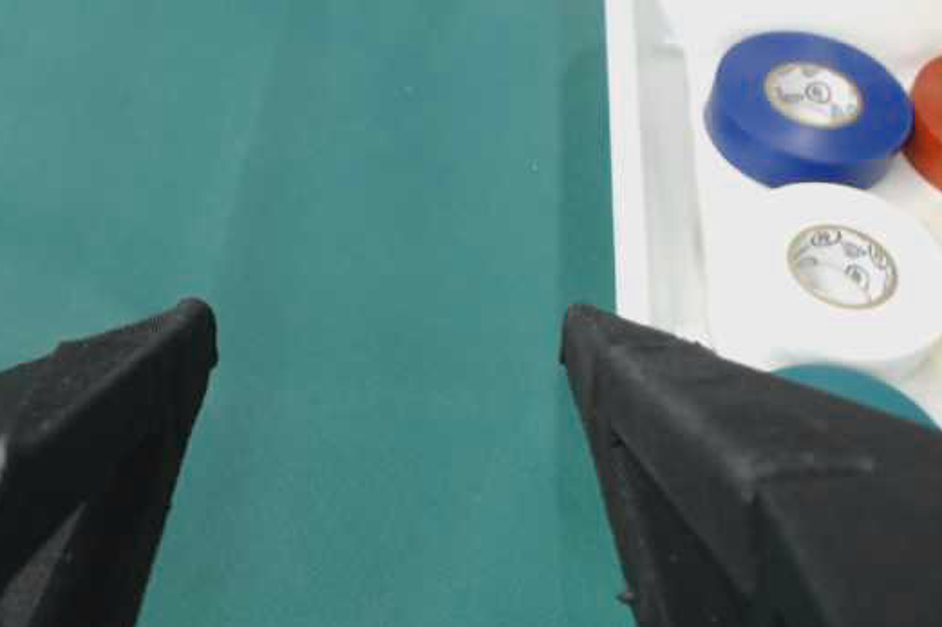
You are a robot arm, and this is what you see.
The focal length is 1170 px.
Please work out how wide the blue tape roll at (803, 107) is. Something like 7.6 cm.
